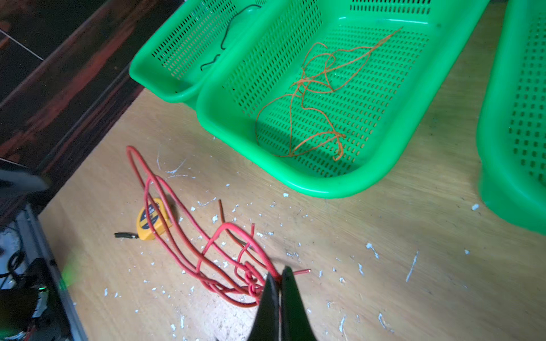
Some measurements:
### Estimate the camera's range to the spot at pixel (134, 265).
31 cm

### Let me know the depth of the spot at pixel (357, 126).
27 cm

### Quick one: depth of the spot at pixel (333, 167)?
26 cm

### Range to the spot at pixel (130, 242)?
33 cm

